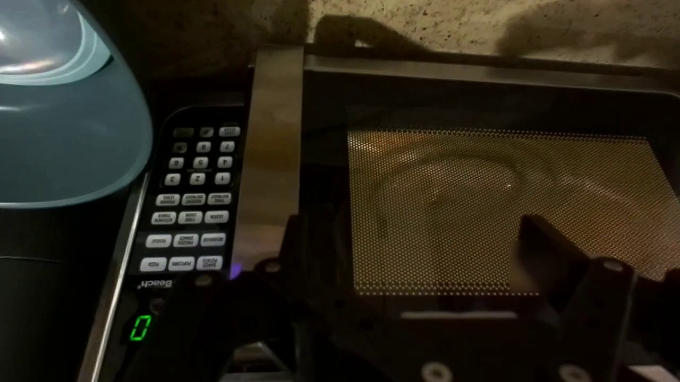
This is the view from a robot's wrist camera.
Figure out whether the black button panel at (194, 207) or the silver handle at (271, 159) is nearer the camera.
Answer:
The silver handle
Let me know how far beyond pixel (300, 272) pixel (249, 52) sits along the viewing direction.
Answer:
Around 23.2 centimetres
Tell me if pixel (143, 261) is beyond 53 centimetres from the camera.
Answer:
No
